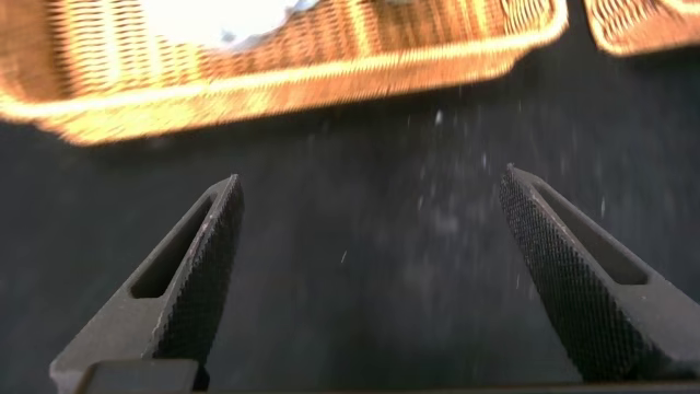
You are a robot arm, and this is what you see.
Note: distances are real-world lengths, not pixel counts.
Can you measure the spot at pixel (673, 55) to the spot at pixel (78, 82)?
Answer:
0.54 meters
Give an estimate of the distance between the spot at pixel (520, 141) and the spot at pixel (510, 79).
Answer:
0.06 meters
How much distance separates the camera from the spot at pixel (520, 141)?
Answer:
0.33 meters
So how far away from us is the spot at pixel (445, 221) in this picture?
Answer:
0.31 meters
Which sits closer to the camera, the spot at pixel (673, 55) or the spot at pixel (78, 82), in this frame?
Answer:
The spot at pixel (78, 82)
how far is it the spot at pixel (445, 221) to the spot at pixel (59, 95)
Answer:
0.32 meters
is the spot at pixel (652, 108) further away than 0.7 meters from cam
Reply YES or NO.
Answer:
NO
